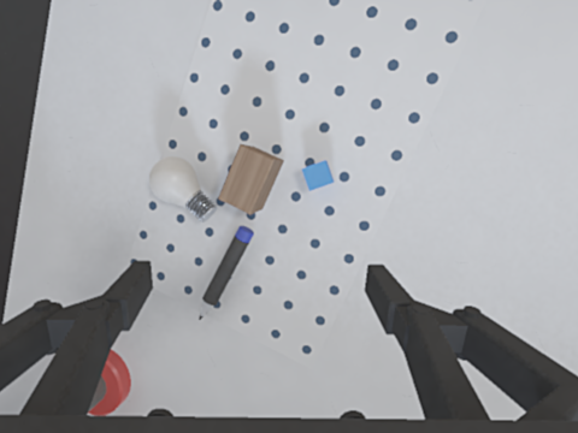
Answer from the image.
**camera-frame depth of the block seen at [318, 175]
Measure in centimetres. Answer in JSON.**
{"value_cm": 37.7}

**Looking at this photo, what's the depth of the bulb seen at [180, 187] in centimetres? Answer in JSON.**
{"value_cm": 38.4}

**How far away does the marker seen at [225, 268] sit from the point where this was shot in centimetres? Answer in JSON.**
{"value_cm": 41.4}

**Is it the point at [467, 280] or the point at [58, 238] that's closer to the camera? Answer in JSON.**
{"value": "point at [467, 280]"}

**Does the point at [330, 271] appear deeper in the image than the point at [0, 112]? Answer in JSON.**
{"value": false}

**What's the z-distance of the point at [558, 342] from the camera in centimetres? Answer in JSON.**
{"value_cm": 38.0}

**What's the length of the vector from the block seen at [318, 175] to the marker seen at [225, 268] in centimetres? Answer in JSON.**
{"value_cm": 14.7}

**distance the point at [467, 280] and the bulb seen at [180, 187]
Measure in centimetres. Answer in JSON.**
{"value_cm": 31.0}

